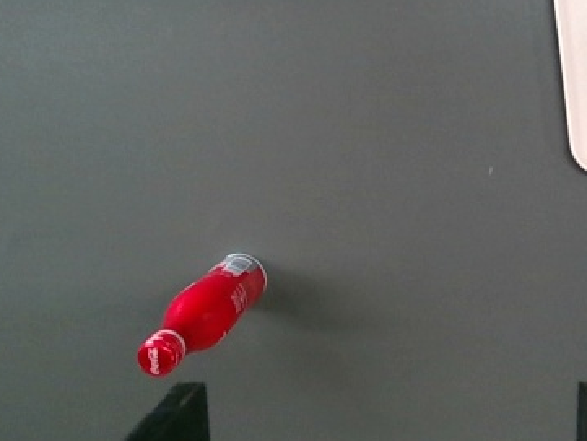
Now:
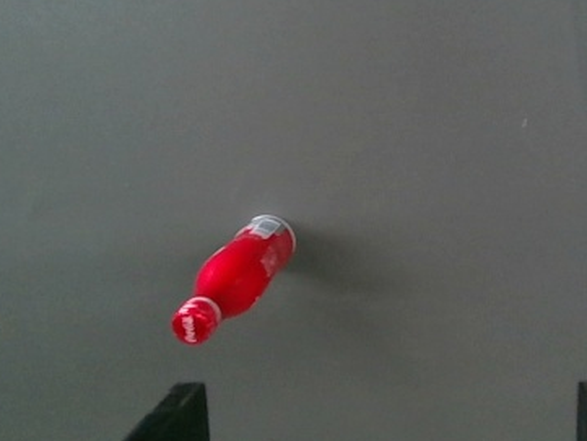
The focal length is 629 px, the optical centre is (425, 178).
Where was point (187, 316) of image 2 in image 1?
[153, 348]
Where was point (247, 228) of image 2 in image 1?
[220, 266]
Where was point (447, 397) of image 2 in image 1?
[413, 439]
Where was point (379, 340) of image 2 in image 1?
[347, 380]
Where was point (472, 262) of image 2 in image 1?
[439, 304]
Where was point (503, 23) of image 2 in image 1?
[471, 76]
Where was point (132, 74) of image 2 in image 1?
[116, 113]
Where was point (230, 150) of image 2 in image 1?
[207, 189]
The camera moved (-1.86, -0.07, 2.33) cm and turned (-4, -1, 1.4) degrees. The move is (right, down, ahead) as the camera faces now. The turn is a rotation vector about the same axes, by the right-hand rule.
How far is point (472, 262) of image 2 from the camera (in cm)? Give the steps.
In image 1: (439, 304)
Lens distortion: small
Corrected for the turn = (439, 304) rotated by (4, 1, -1.4) degrees = (452, 258)
Shift in x = 452 − 472 = -20 px
Pixels from centre = 452 − 425 = 27 px
Depth = (focal length × move right − pixels from centre × move ahead) ÷ shift = (629 × (-1.86) − 27 × 2.33) ÷ (-20) = (-1169.94 − 62.91) ÷ (-20) = -1232.85 ÷ (-20) = 61.6 cm
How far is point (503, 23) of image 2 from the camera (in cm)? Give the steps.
In image 1: (471, 76)
Lens distortion: small
Corrected for the turn = (471, 76) rotated by (4, 1, -1.4) degrees = (480, 29)
Shift in x = 480 − 503 = -23 px
Pixels from centre = 480 − 425 = 55 px
Depth = (focal length × move right − pixels from centre × move ahead) ÷ shift = (629 × (-1.86) − 55 × 2.33) ÷ (-23) = (-1169.94 − 128.15) ÷ (-23) = -1298.09 ÷ (-23) = 56.4 cm
